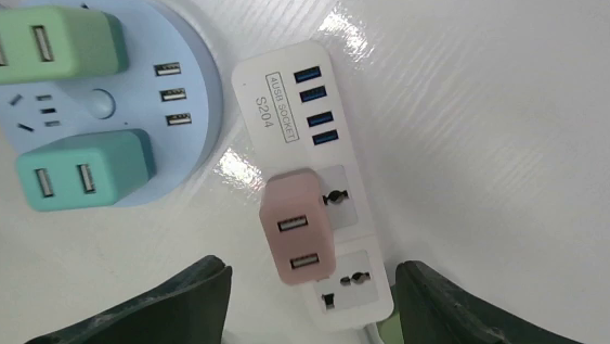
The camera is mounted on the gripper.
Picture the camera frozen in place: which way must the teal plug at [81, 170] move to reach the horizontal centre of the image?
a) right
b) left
a
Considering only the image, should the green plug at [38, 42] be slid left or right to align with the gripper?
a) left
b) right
b
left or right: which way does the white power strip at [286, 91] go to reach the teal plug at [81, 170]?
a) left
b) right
a
